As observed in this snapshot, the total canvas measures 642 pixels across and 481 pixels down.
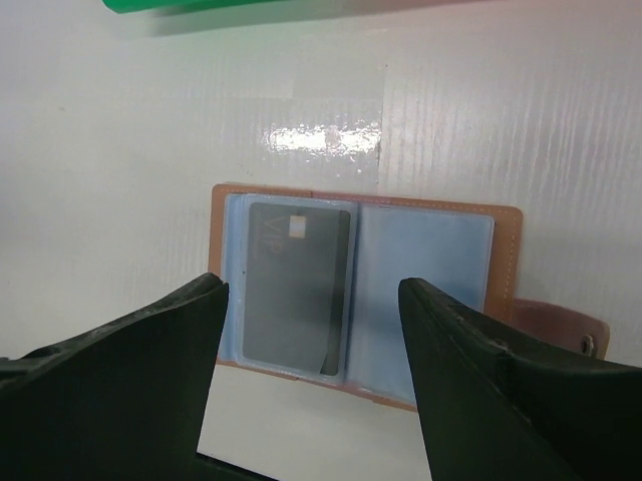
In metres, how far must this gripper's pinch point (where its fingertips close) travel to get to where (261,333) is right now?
0.078

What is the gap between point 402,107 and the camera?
190 millimetres

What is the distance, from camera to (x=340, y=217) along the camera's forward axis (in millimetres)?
195

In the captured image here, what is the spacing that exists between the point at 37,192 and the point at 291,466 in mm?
250

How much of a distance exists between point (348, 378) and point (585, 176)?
0.475 feet

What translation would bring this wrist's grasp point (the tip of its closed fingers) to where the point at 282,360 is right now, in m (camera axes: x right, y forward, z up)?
(-0.017, 0.062, -0.047)

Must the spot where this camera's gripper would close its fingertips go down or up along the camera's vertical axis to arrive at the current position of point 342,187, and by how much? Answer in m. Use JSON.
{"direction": "up", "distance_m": 0.044}

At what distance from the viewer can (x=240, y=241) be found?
216 mm

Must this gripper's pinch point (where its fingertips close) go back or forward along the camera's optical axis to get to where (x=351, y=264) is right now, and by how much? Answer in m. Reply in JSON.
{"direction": "forward", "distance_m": 0.046}

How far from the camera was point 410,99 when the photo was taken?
189mm

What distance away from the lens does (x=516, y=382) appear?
0.207 ft

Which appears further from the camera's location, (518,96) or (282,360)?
(282,360)

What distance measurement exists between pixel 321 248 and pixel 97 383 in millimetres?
141

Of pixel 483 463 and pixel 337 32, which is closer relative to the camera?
pixel 483 463

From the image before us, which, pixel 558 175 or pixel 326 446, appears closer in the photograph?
pixel 558 175

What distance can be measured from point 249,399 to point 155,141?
0.165 m

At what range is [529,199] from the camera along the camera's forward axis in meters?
0.175

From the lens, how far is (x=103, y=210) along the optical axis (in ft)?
0.840

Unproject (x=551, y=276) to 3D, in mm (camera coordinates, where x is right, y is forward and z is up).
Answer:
(104, 174, -17)

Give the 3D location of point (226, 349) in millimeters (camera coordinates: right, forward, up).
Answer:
(-53, 227, -64)

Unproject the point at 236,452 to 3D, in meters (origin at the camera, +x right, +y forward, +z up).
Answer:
(-0.050, 0.238, -0.131)

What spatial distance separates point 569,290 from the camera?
0.172m

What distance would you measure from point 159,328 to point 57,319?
0.788 ft

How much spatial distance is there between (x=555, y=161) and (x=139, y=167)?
0.227 m

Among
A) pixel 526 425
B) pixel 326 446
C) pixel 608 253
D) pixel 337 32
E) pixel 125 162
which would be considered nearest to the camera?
pixel 526 425

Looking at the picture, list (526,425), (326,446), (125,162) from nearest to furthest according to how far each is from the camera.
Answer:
(526,425) < (326,446) < (125,162)

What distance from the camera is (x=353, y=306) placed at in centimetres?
19.7
